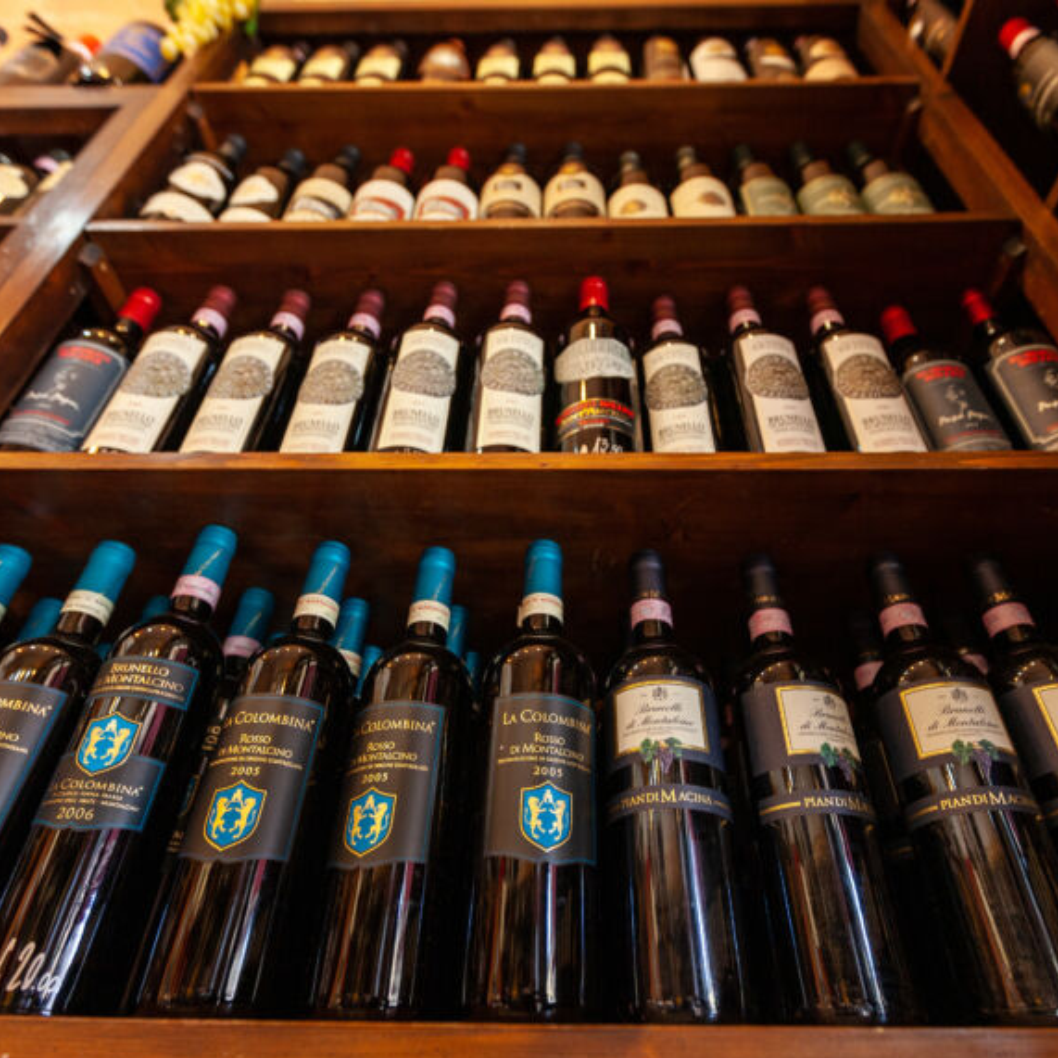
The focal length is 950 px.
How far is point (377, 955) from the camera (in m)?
0.460
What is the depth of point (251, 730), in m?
0.520
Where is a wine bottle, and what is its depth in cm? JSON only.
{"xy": [106, 810], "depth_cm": 49.8}
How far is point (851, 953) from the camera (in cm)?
46.7
